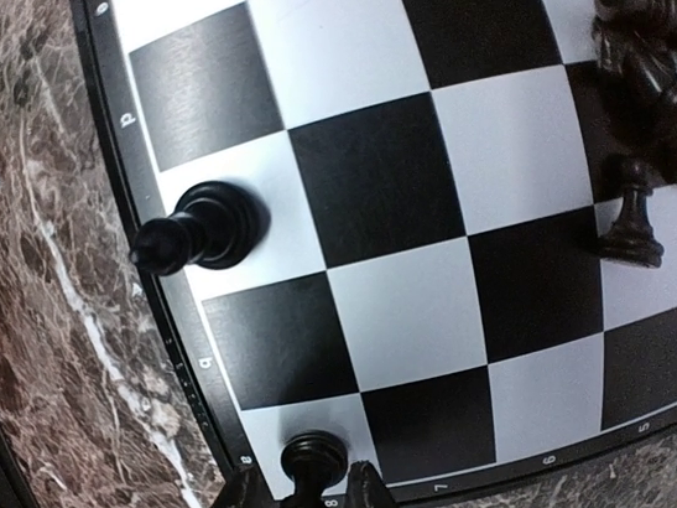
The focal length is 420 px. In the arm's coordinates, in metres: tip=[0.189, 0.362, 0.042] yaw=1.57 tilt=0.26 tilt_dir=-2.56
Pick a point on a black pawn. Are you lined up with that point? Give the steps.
Black pawn: pixel (630, 243)
Going straight down, the gripper lands at: (303, 481)
Gap right in the image ≈ 0.068 m
Gap up in the image ≈ 0.060 m
Image right, in the arm's axes = (cos(yaw), sin(yaw)) = (cos(1.57), sin(1.57)) = (0.001, 1.000)
Image up, in the arm's axes = (-sin(yaw), cos(yaw)) = (-1.000, 0.001)
Move = gap right × image right + gap up × image up = 0.068 × (0.001, 1.000) + 0.060 × (-1.000, 0.001) = (-0.060, 0.068) m
New position = tip + move = (0.189, 0.362) + (-0.060, 0.068) = (0.129, 0.430) m
Distance to move = √((-0.060)² + 0.068²) = 0.091 m
Lined up (within 0.02 m)? 0.091 ≥ 0.02, so no
